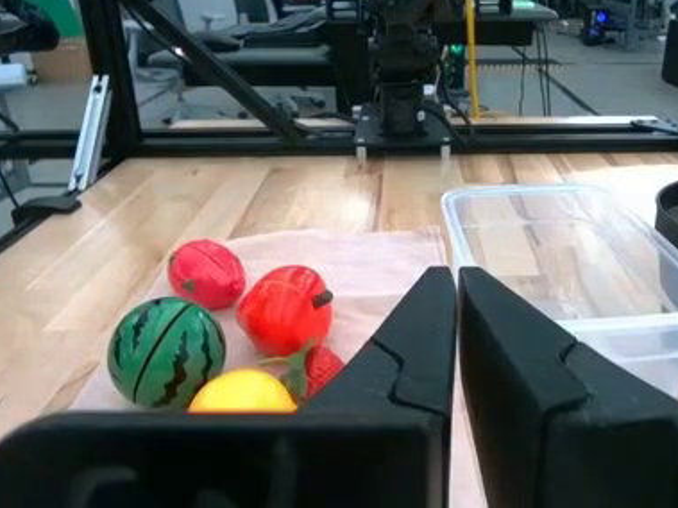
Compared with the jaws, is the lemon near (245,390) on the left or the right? Left.
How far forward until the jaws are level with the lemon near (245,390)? That'd be 136 mm.
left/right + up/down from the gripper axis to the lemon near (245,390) It's 90 mm to the left and 136 mm down in the gripper's frame.
